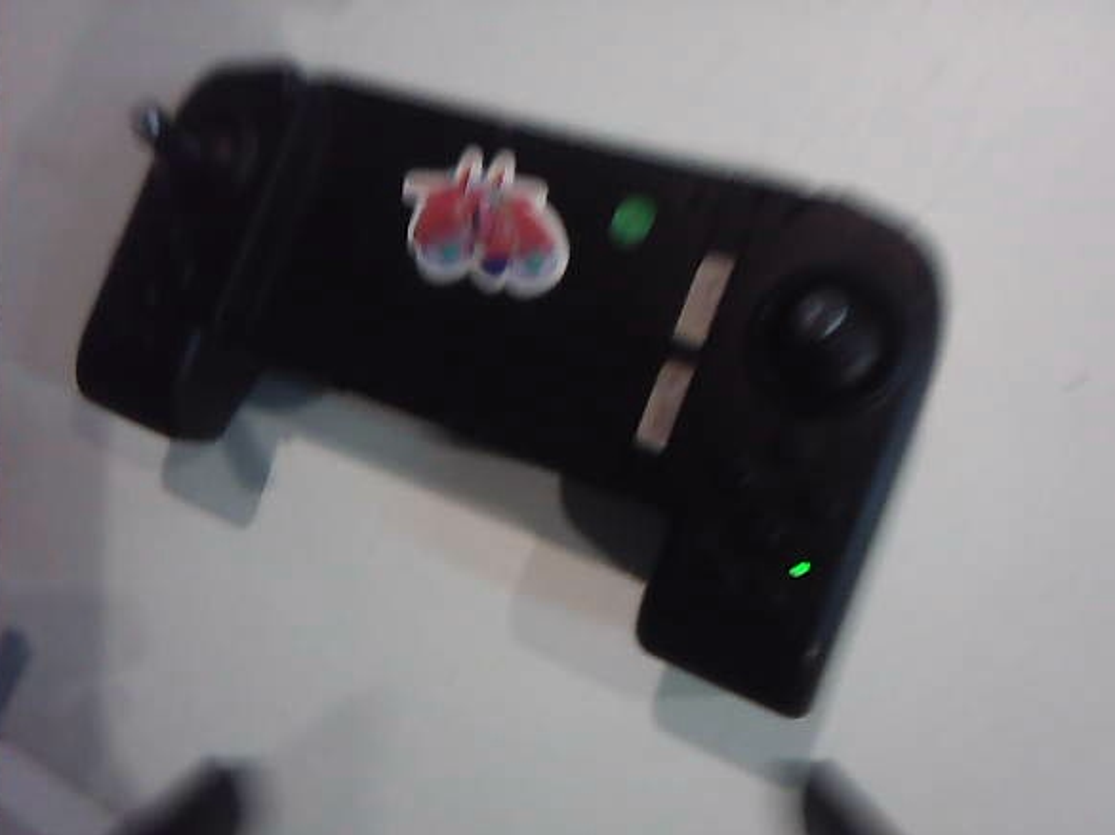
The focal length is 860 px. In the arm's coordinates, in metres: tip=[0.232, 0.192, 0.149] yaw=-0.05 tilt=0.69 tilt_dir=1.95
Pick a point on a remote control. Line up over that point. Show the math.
Remote control: at (700, 342)
Going straight down, the gripper lands at: (695, 675)
Error right in the picture ≈ 0.000 m
Error up in the picture ≈ 0.066 m
Picture right, in the arm's axes = (cos(yaw), sin(yaw)) = (cos(-0.05), sin(-0.05)) = (0.999, -0.050)
Picture up, in the arm's axes = (-sin(yaw), cos(yaw)) = (0.050, 0.999)
Move = error right * picture right + error up * picture up = 0.000 * (0.999, -0.050) + 0.066 * (0.050, 0.999) = (0.003, 0.066) m
Target = tip + move = (0.232, 0.192) + (0.003, 0.066) = (0.235, 0.258) m
Distance to move = sqrt(0.003^2 + 0.066^2) = 0.066 m
Lined up before the move (within 0.02 m)? 0.066 >= 0.02, so no
